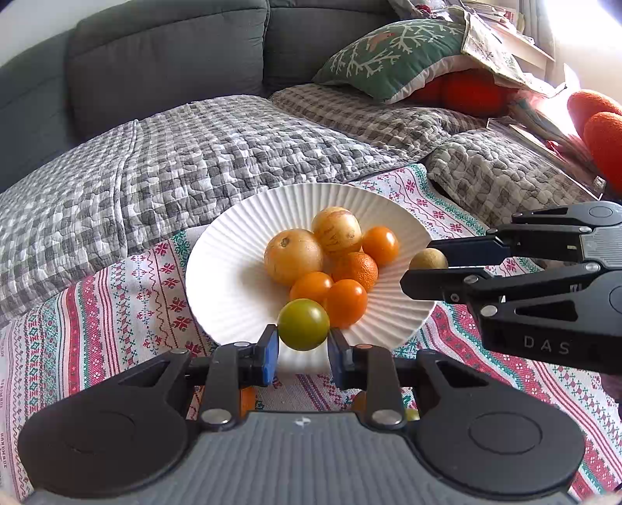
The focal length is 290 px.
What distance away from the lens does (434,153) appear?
0.37m

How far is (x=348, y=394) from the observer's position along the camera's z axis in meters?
0.19

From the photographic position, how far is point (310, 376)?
0.652 ft

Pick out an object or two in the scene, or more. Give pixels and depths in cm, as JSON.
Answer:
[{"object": "green pillow", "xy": [389, 58], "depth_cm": 41.3}, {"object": "white ribbed plate", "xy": [233, 272], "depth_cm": 25.0}, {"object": "green tomato", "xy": [303, 324], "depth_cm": 15.0}]

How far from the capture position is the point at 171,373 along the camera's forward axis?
0.08 meters

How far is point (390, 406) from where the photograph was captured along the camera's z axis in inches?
2.54

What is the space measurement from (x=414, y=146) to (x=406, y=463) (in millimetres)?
425

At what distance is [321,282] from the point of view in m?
0.22

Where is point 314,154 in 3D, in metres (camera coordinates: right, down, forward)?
(0.016, -0.144, 0.357)

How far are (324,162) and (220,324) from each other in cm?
24.9

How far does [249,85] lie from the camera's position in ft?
2.21

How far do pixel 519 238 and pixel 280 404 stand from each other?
0.19 meters

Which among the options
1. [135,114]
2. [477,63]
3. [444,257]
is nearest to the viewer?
[444,257]

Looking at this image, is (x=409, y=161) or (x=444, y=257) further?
(x=409, y=161)

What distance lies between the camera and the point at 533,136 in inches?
14.05

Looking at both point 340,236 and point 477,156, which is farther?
point 477,156

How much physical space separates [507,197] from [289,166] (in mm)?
285

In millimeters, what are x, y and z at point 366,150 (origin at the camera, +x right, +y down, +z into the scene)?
(89, -161, 374)
